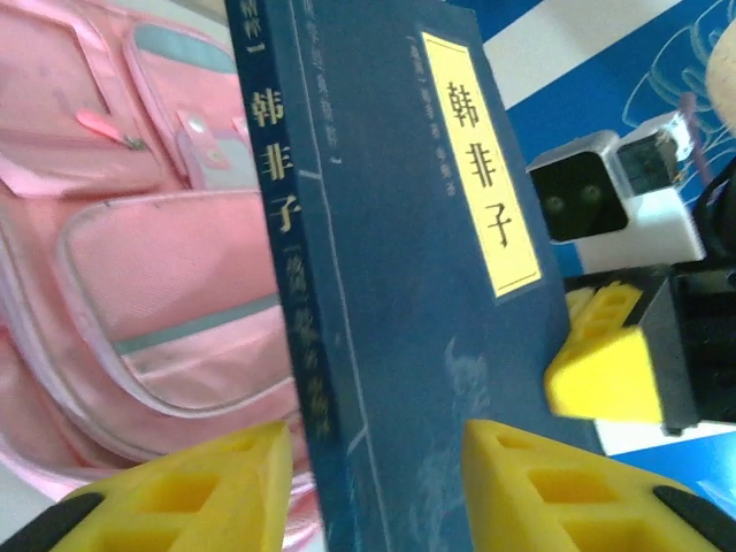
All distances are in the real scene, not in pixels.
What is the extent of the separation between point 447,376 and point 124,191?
26.4 cm

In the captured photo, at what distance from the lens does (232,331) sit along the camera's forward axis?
0.29m

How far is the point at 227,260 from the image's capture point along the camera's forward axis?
322 mm

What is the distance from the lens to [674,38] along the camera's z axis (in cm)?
57.8

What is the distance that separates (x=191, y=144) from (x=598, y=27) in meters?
0.58

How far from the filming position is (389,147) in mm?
122

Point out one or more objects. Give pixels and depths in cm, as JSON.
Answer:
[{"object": "bag", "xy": [138, 288], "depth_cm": 26.3}]

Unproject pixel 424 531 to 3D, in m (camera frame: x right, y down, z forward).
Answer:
(0.013, 0.060, 0.105)

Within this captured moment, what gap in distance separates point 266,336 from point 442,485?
0.711 ft

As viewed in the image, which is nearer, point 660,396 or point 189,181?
point 660,396

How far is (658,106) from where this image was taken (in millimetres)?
595

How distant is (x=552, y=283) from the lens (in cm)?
17.5

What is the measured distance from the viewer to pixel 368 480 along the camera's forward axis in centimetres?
9.4

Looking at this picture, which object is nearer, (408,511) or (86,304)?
(408,511)

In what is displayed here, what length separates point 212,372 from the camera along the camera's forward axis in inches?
10.58

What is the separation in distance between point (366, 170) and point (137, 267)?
8.25 inches

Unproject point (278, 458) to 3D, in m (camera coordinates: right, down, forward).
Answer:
(-0.017, 0.035, 0.085)

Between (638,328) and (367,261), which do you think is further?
(638,328)
